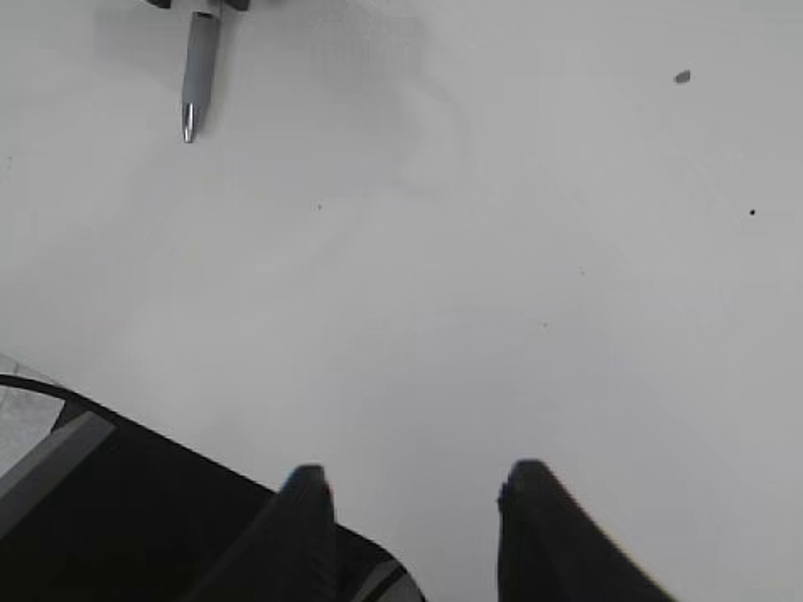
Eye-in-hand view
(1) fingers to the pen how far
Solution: 11.9 inches.
